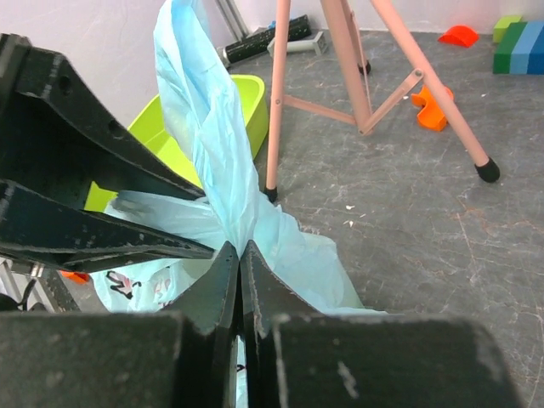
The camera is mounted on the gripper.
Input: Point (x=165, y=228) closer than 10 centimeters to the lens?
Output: No
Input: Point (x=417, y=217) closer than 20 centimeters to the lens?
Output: No
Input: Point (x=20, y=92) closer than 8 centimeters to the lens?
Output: No
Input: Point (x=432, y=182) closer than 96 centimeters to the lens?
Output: Yes
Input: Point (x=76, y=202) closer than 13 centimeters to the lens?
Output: No
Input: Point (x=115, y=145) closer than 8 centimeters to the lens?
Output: No
